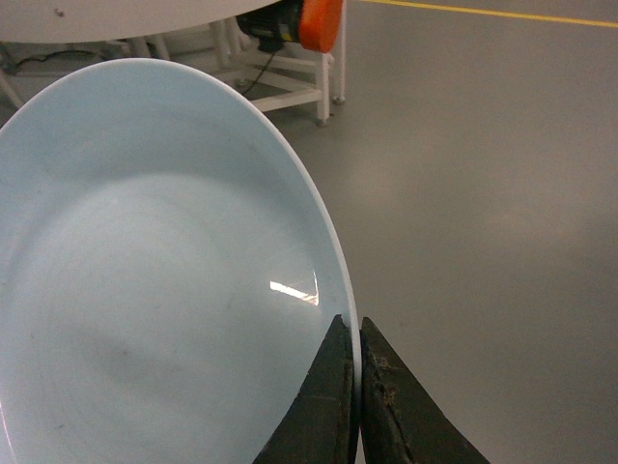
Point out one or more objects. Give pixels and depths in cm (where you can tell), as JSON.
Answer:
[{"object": "grey floor", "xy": [483, 193]}, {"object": "blue tray", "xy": [155, 280], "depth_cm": 13.4}]

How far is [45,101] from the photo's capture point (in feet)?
0.436

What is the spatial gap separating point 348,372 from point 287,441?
23mm

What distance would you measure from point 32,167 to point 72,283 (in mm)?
46

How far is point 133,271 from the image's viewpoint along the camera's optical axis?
137 millimetres

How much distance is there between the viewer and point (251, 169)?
0.392ft

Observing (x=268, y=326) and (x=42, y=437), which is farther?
(x=42, y=437)

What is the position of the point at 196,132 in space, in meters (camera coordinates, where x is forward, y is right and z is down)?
(0.127, -0.039, -0.036)

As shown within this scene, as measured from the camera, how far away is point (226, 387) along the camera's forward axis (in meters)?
0.121

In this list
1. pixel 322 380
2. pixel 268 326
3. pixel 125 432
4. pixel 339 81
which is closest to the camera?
pixel 322 380

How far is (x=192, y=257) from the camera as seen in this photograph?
131mm

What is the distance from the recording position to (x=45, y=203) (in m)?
0.149

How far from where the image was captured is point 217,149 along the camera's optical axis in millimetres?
125

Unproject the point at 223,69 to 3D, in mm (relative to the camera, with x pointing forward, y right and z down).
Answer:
(1824, -435, -821)

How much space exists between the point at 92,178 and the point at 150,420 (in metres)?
0.090

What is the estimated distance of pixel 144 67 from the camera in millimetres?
119

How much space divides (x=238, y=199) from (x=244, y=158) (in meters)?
0.013

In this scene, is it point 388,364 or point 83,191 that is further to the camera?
point 83,191
